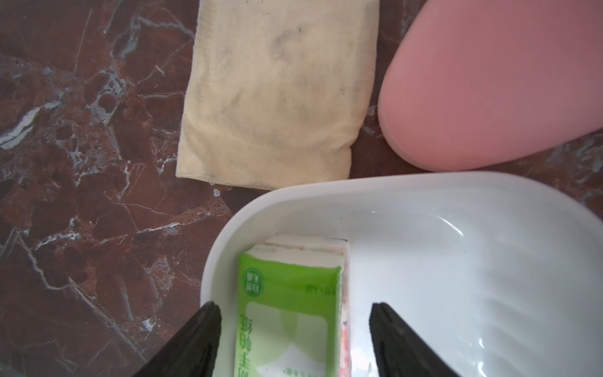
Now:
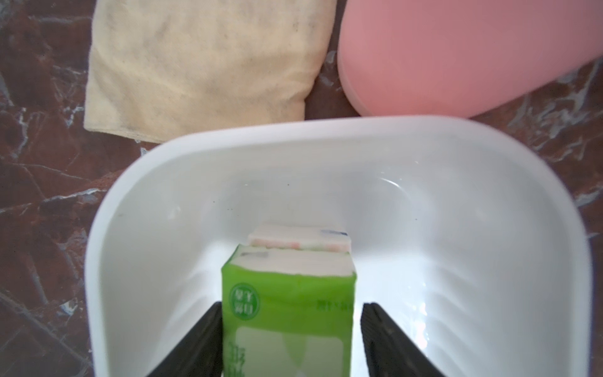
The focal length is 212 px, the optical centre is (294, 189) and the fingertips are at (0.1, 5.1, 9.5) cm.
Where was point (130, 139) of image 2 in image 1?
[206, 182]
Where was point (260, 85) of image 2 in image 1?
[313, 137]
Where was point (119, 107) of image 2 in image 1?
[203, 159]
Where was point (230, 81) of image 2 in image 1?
[289, 135]
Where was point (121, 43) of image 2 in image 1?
[205, 111]
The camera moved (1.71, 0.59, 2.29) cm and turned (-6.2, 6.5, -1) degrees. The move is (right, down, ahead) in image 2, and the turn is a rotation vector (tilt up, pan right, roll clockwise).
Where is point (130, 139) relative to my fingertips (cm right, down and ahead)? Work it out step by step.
Same point in image 1: (206, 182)
Lens distortion: small
With the camera's turn undone = (206, 182) rotated by (6.2, -6.5, 1) degrees = (176, 156)
Parallax in x = 176 - 130 = 46 px
Pixels from centre = 176 - 294 = -118 px
Depth = (focal length × move right - pixels from centre × move ahead) / parallax = (212 × 1.71 - (-118) × 2.29) / 46 = (362.52 - (-270.22)) / 46 = 632.74 / 46 = 13.8 cm
Right of the camera ≈ -10.7 cm
Down from the camera ≈ -3.0 cm
Offset = (right, down, depth) - fingertips = (-10.7, -3.0, 13.8) - (0.1, 5.1, 9.5) = (-10.8, -8.1, 4.3) cm
Between the fingers? no
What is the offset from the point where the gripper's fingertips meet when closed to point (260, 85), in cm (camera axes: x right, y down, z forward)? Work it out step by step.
Same point in image 1: (313, 137)
Lens distortion: small
With the camera's turn undone = (313, 137) rotated by (6.2, -6.5, 1) degrees = (290, 112)
Parallax in x = 290 - 260 = 30 px
Pixels from centre = 290 - 294 = -4 px
Depth = (focal length × move right - pixels from centre × move ahead) / parallax = (212 × 1.71 - (-4) × 2.29) / 30 = (362.52 - (-9.16)) / 30 = 371.68 / 30 = 12.4 cm
Right of the camera ≈ -2.0 cm
Down from the camera ≈ -5.7 cm
Offset = (right, down, depth) - fingertips = (-2.0, -5.7, 12.4) - (0.1, 5.1, 9.5) = (-2.1, -10.8, 2.9) cm
Between the fingers? no
